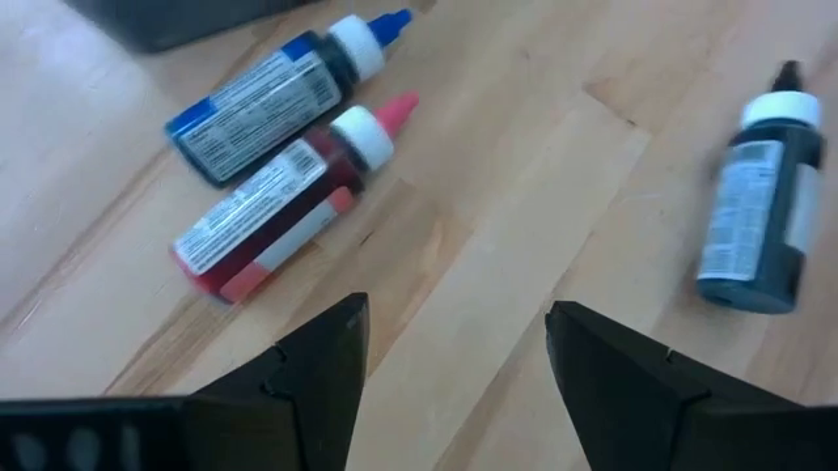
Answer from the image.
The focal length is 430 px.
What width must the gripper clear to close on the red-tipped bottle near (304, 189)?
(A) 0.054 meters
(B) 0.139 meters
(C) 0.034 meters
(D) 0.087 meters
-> C
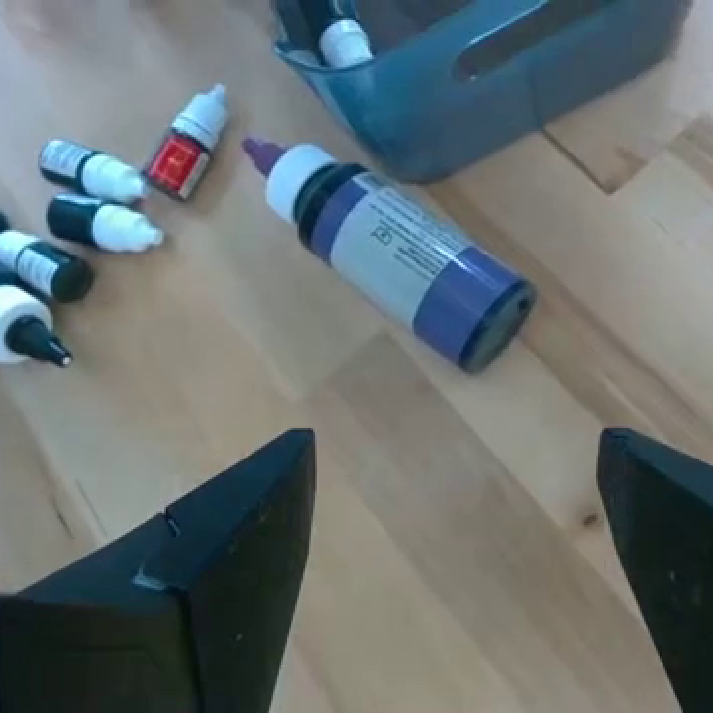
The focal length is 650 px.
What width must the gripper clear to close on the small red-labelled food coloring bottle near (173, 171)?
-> 0.018 meters
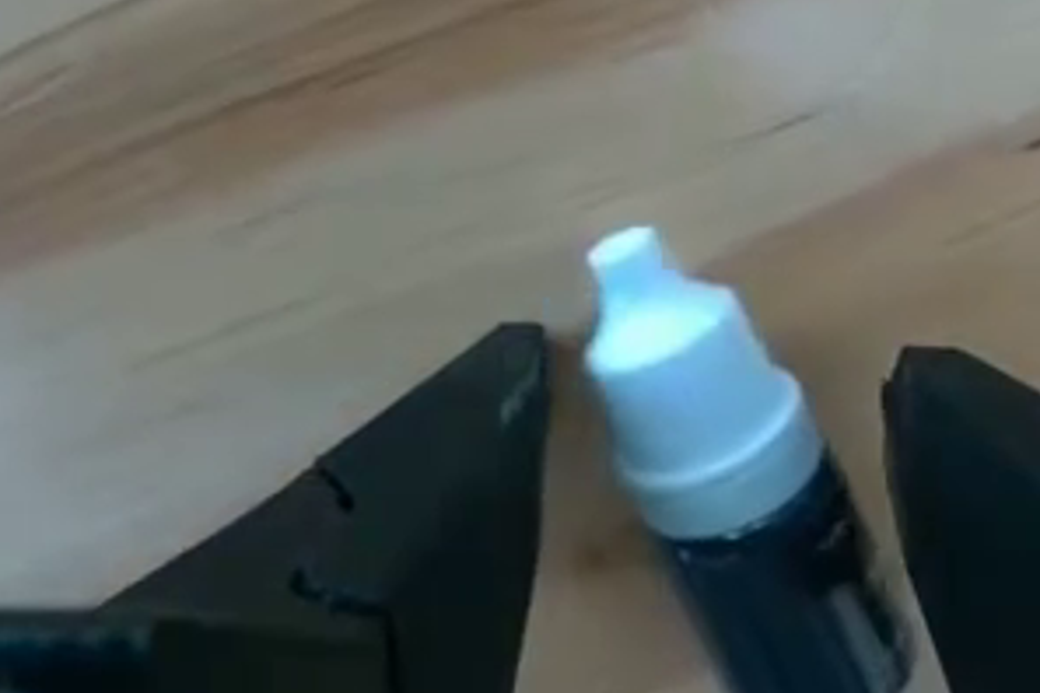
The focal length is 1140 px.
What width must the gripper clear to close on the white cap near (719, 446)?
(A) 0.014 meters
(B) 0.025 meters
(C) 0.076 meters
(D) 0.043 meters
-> A
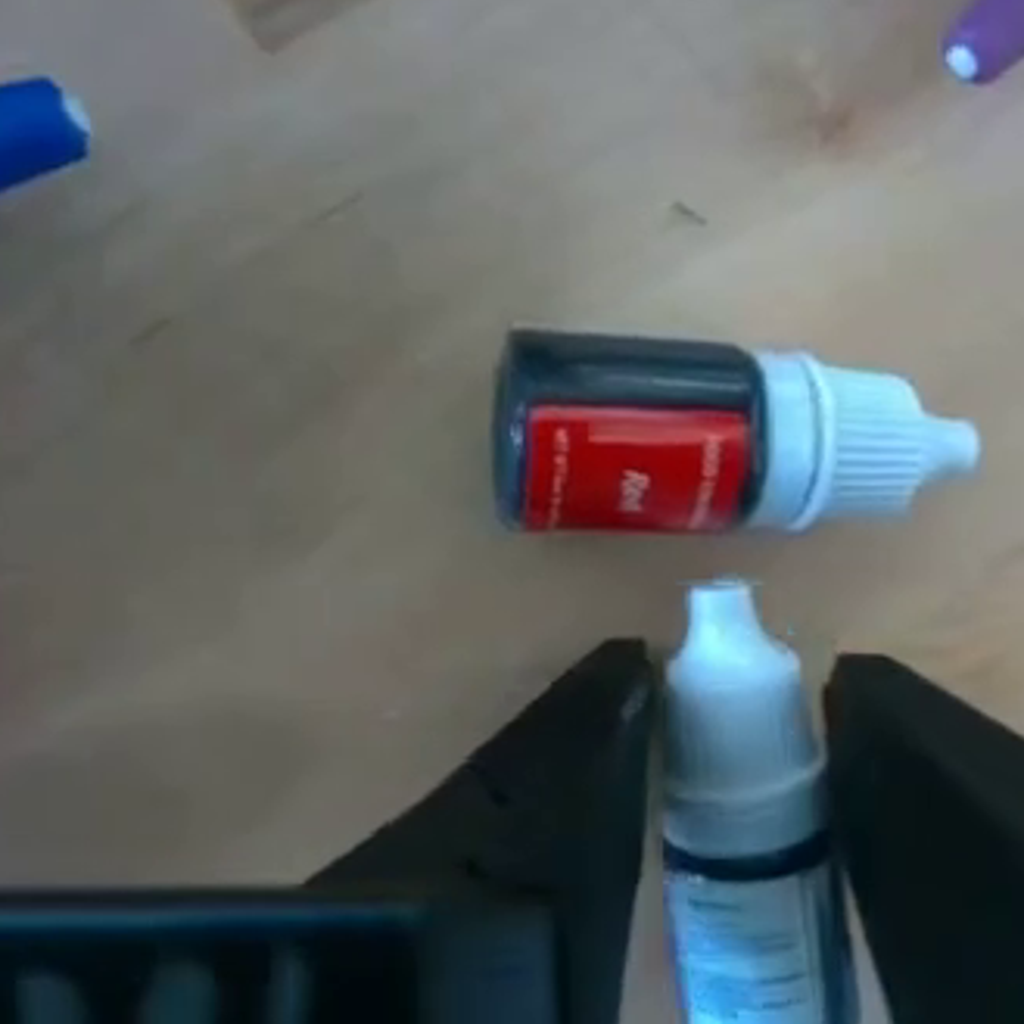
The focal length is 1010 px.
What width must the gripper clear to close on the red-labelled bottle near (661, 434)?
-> 0.015 meters
